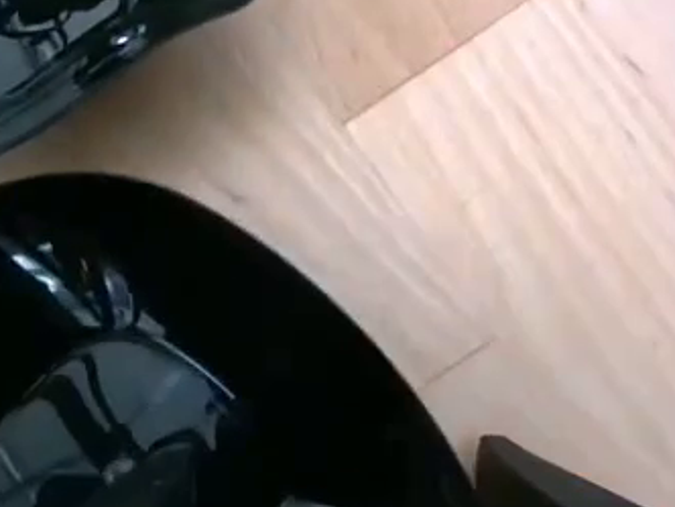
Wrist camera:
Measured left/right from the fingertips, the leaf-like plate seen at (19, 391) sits 5 cm to the left.
